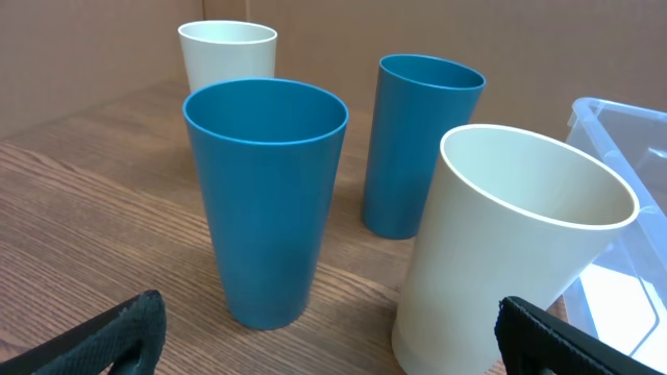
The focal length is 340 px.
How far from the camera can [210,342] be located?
245 mm

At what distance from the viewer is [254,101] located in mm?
228

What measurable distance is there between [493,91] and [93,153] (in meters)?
0.571

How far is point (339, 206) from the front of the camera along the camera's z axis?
0.390 metres

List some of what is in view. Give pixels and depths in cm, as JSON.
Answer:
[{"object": "cream cup", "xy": [512, 240], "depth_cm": 14.2}, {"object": "blue cup", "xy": [265, 198], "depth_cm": 17.3}]

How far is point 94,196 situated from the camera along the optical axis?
357mm

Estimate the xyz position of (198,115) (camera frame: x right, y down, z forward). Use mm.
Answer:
(-80, -43, 198)

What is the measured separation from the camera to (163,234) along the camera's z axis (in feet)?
1.061

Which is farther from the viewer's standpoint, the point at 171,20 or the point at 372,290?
the point at 171,20

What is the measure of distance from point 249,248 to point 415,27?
465 mm

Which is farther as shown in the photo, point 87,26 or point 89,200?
point 87,26

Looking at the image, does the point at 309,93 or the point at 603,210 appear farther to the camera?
the point at 309,93

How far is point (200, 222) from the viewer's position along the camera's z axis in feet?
1.128

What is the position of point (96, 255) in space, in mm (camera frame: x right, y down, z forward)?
(-211, 59, 296)

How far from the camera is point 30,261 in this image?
28.2cm

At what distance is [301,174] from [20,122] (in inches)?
19.24

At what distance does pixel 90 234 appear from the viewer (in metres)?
0.313

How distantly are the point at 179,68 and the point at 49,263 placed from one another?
473mm
